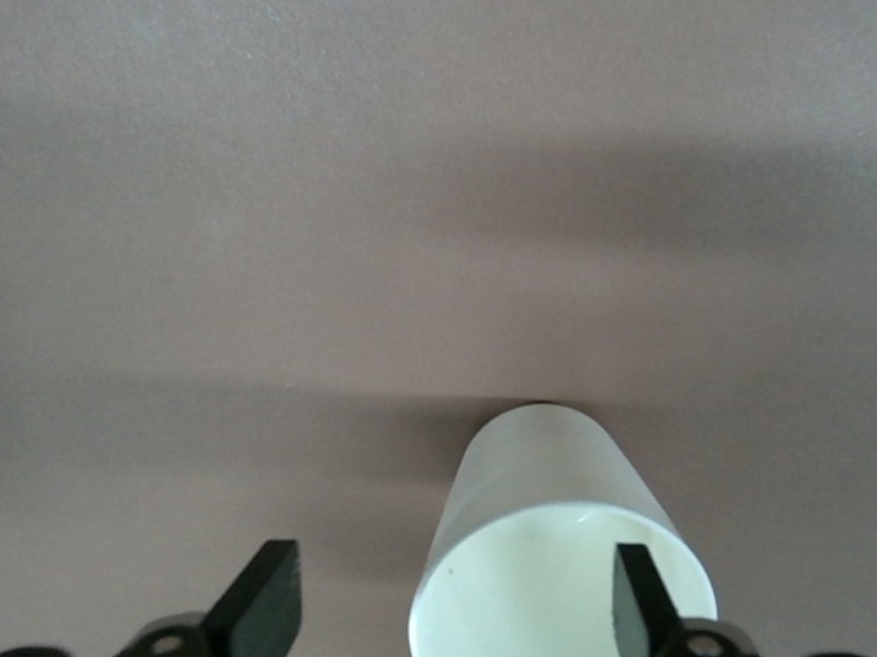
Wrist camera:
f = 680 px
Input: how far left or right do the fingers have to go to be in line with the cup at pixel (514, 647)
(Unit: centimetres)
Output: right: 1.5
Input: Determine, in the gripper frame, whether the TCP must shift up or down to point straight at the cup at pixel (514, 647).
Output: down
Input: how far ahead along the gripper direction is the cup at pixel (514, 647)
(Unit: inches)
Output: 1.4
